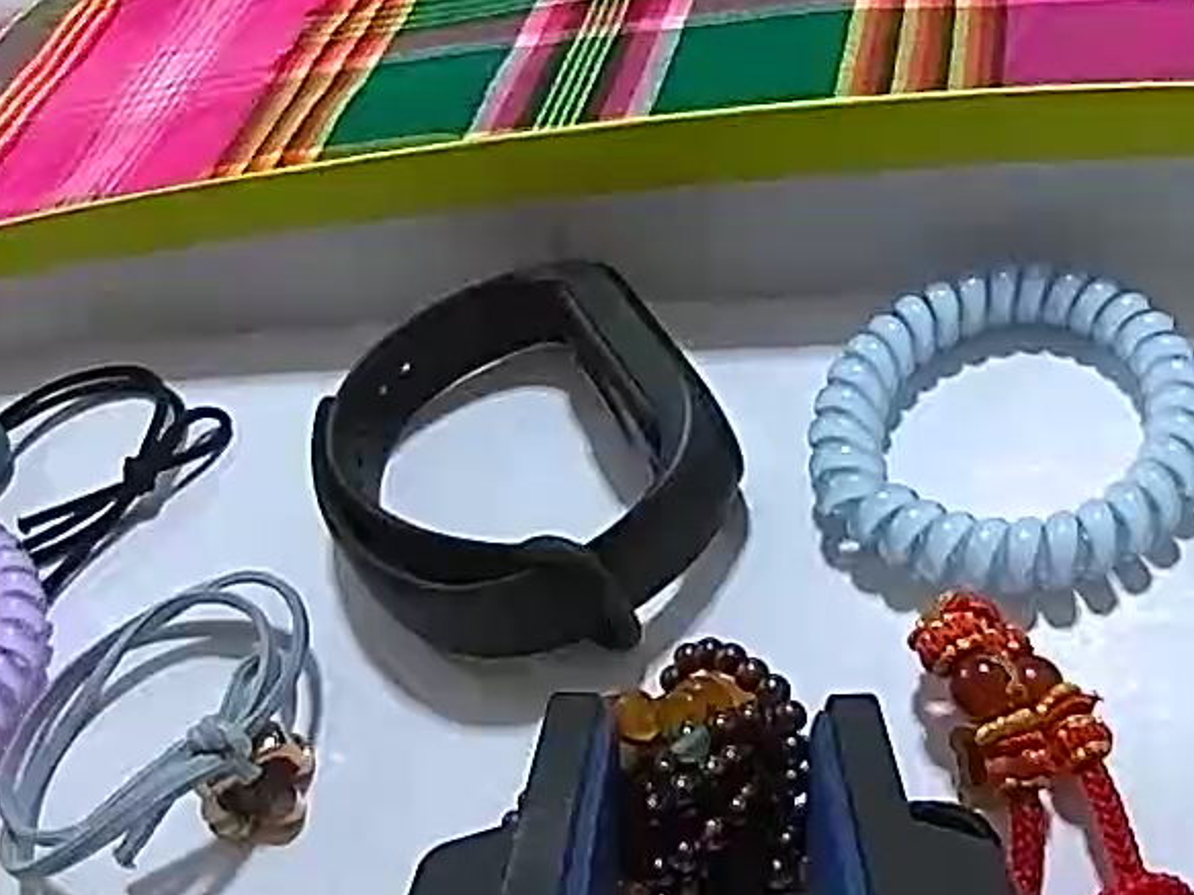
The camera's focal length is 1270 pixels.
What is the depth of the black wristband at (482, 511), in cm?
16.3
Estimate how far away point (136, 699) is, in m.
0.172
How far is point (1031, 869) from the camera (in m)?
0.124
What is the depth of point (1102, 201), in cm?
16.7
